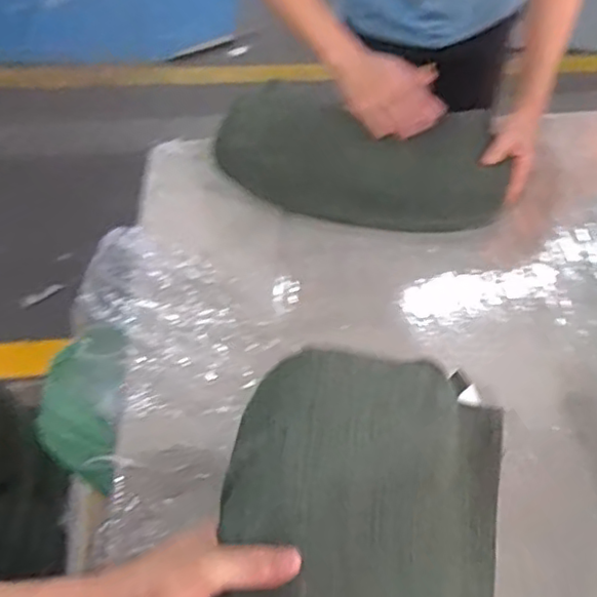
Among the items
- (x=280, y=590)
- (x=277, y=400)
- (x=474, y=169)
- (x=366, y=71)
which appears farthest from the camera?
(x=366, y=71)

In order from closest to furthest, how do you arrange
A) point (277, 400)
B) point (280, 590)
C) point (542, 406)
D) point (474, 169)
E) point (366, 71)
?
point (280, 590), point (277, 400), point (542, 406), point (474, 169), point (366, 71)

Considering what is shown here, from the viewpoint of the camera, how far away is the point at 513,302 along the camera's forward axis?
1.188 metres

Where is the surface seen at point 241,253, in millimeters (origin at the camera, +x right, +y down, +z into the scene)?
(-75, -60, 973)

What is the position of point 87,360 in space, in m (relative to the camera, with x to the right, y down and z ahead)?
(-0.264, 0.086, 0.895)

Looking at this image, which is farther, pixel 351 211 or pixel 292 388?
pixel 351 211

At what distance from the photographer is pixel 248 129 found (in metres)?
1.020

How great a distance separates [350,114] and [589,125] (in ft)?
1.540

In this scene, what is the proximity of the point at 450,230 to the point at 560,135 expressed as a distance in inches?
14.51

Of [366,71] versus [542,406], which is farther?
[366,71]

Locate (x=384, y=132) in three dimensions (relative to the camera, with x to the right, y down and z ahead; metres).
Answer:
(0.134, -0.244, 0.987)

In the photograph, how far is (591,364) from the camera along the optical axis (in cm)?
79.8

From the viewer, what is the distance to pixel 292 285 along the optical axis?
91.2 cm

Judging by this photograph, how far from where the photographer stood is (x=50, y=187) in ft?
7.130

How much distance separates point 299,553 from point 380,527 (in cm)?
7.3

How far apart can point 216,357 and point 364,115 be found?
0.429 meters

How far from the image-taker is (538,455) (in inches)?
28.68

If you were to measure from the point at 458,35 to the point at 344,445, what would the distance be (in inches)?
41.41

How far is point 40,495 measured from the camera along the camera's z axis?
4.120ft

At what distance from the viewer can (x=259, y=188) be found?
3.333 ft

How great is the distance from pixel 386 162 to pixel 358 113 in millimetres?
87

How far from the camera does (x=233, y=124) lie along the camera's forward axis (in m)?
1.035

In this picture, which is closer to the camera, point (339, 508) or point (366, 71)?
point (339, 508)
